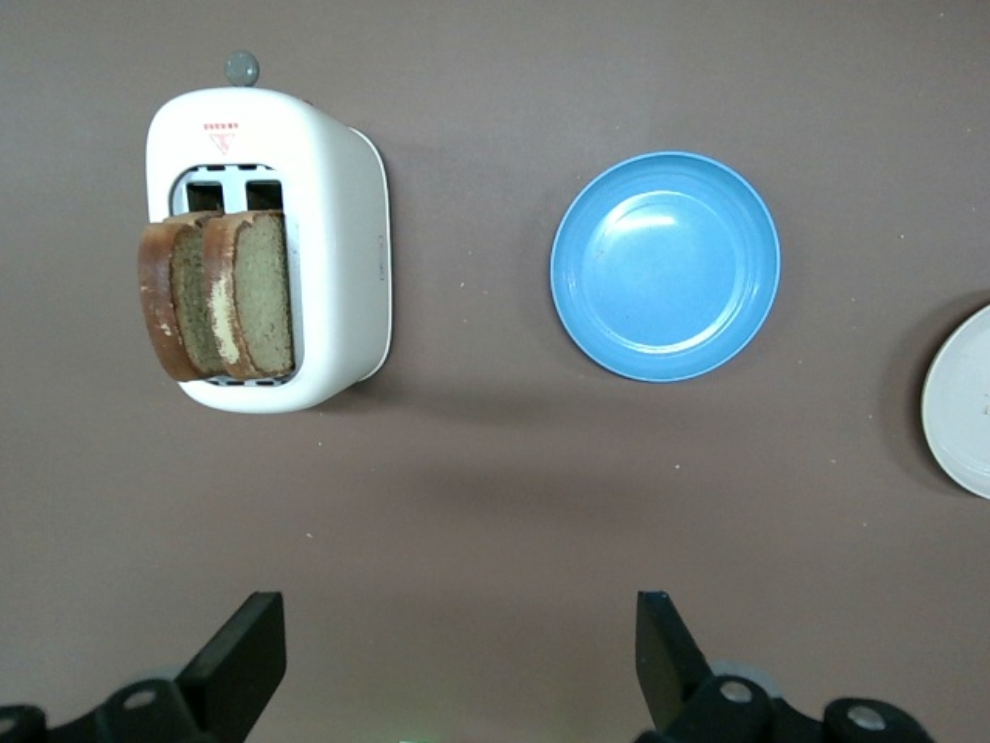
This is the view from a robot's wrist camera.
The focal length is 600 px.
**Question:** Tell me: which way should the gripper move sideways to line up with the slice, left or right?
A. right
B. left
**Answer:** B.

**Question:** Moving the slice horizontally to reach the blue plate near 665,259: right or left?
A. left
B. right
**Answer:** B.

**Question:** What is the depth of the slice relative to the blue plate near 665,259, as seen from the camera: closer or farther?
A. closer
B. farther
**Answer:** A.

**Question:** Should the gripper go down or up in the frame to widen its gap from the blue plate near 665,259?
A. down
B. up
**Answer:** A.

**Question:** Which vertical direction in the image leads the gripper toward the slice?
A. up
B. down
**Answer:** A.

